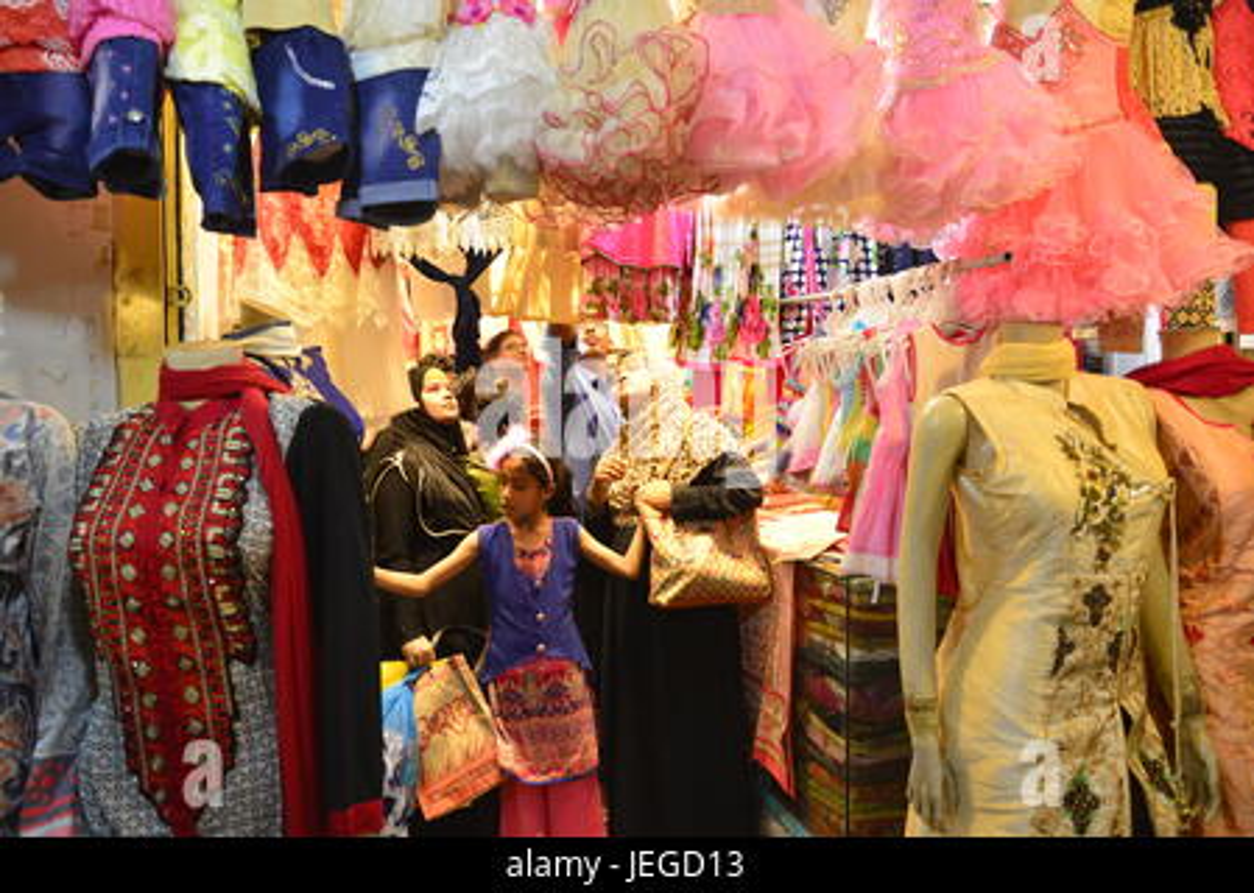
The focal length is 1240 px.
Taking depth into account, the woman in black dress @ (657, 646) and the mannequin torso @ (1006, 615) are 1.46 m apart.
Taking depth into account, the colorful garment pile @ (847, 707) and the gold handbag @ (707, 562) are 0.53 m apart.
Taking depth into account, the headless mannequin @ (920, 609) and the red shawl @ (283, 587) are 1.07 m apart.
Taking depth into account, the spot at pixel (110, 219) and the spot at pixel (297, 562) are 0.95 m apart.
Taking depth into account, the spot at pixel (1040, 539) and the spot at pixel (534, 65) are 1.18 m apart.
